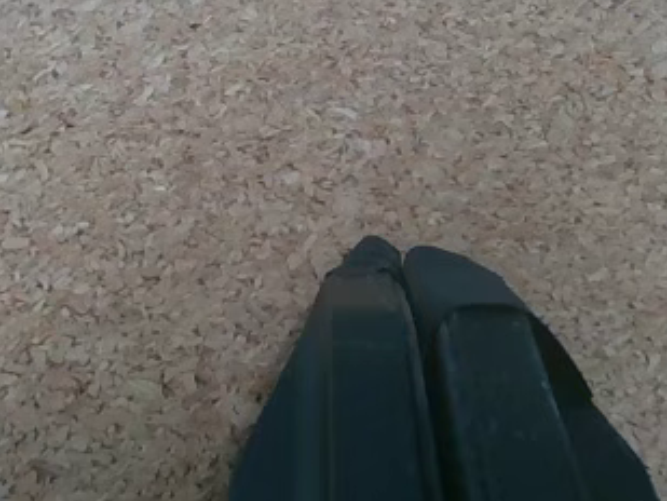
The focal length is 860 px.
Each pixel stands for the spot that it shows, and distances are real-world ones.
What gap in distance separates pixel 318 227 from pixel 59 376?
0.036 metres

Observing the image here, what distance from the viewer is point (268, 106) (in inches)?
4.62

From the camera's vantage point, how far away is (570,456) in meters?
0.064

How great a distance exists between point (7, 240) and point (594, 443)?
0.074 m

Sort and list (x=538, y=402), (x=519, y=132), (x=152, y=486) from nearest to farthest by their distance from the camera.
1. (x=538, y=402)
2. (x=152, y=486)
3. (x=519, y=132)

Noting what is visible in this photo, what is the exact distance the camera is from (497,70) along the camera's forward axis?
12.2 cm

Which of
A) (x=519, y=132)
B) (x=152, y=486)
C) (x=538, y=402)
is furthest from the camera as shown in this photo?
(x=519, y=132)

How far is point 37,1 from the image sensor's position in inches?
4.91

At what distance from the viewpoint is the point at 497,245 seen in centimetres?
10.9

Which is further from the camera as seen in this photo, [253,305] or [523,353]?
[253,305]

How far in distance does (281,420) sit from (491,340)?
1.9 cm

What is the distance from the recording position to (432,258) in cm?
9.7

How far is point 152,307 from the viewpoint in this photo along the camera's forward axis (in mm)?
103

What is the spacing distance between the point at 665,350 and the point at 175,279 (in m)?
0.060

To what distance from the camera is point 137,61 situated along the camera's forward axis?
0.394ft

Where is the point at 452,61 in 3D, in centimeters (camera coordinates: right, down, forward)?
(1.7, -2.8, 12.3)

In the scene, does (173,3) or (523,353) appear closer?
(523,353)

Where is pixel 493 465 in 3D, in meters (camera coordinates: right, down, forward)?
(0.011, 0.015, 0.062)

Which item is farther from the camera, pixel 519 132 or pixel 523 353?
pixel 519 132

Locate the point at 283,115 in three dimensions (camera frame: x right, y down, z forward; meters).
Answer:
(-0.007, -0.019, 0.117)

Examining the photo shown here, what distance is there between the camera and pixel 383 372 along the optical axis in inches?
2.70

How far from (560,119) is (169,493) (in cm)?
7.1

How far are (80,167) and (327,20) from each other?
4.2 centimetres
